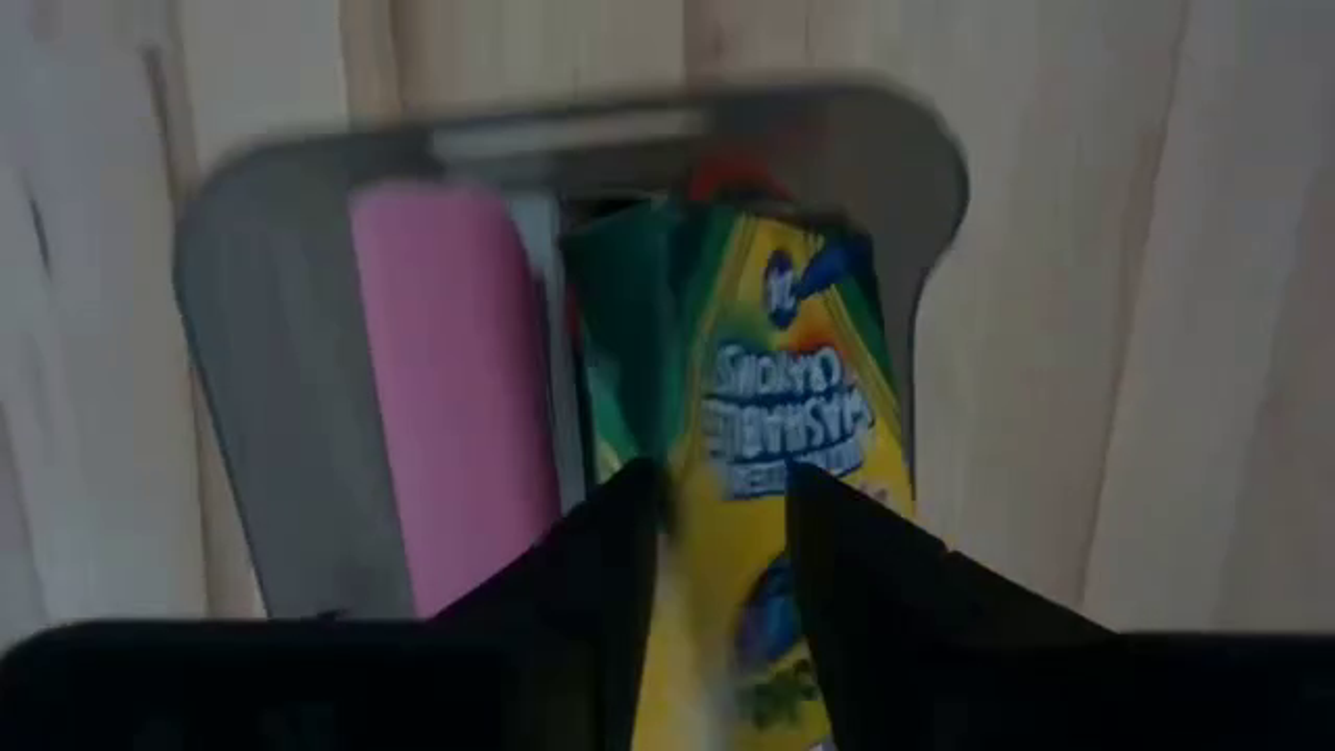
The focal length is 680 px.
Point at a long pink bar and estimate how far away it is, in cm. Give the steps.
Pixel: (451, 397)
Endpoints: (381, 402), (550, 376)
Size in pixels = √((550 − 381)² + (402 − 376)²) = 171 px
True size ≈ 2.9 cm
Distance = focal length × true size / size in pixels = 680 × 2.9 / 171 = 11.5 cm
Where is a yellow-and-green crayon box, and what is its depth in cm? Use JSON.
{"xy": [802, 418], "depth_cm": 11.7}
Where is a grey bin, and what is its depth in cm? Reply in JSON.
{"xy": [274, 188], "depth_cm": 18.9}
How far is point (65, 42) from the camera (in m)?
0.179
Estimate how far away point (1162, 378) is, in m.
0.212
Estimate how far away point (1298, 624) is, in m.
0.238
